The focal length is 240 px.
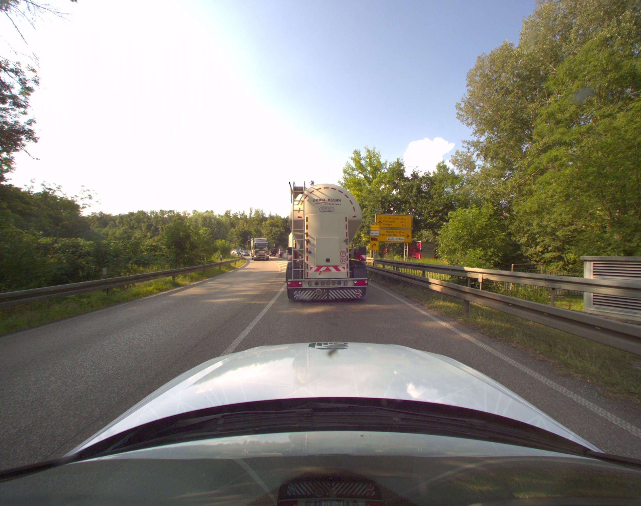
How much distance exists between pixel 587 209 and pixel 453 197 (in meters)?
17.8

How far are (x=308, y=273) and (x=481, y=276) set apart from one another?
5128 millimetres

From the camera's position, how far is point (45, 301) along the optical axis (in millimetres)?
6565

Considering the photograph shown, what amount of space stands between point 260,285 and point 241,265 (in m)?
19.0

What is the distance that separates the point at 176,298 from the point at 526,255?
2704cm

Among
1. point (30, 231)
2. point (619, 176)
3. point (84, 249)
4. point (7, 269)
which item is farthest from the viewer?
point (84, 249)

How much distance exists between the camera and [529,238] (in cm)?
2506

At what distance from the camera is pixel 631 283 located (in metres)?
6.06

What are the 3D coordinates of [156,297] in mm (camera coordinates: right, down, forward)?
(-6054, 1642, 8628)

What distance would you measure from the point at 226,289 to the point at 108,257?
12.4 meters

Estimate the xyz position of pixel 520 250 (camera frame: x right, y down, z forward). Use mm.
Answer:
(19273, -66, 23599)

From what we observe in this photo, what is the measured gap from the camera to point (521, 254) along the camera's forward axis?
2349cm

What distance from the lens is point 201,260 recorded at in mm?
20637

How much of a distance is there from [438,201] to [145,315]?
79.9 ft

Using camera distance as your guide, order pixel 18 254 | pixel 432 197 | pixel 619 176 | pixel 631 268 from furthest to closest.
pixel 432 197
pixel 18 254
pixel 619 176
pixel 631 268

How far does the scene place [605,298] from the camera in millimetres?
6441

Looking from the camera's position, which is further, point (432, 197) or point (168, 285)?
point (432, 197)

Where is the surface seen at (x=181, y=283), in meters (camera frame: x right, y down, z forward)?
(-7.52, 1.64, 12.60)

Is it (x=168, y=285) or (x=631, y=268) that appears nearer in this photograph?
(x=631, y=268)

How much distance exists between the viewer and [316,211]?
754cm

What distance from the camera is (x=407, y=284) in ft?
31.7

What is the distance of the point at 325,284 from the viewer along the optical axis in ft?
23.8
